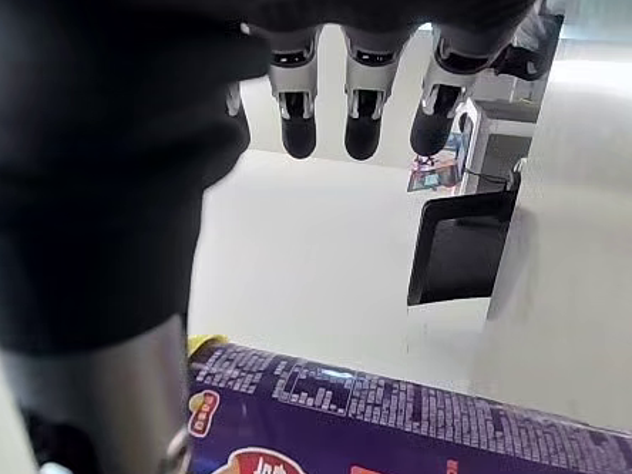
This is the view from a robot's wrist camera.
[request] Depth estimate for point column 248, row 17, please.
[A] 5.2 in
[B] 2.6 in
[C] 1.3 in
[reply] [B]
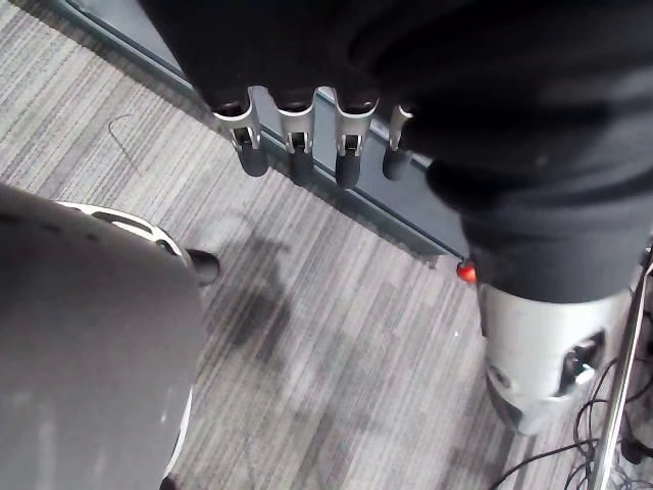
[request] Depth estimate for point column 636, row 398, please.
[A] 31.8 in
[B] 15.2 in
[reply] [A]
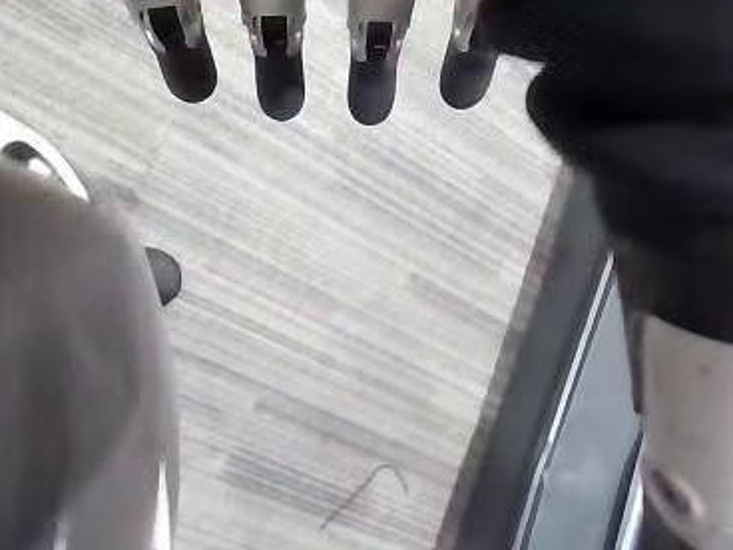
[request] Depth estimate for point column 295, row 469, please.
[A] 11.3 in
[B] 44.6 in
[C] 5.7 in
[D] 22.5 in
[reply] [D]
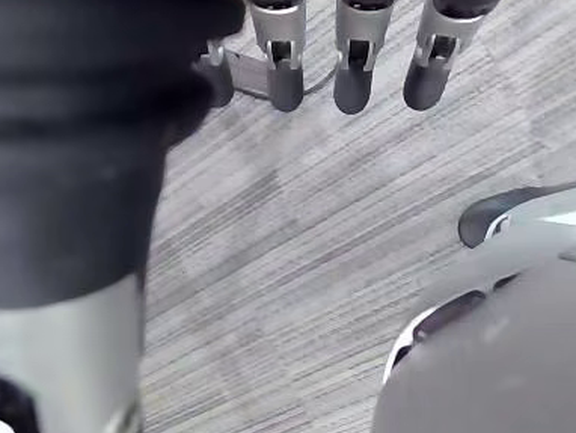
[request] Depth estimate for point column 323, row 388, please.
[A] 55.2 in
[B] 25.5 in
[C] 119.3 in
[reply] [B]
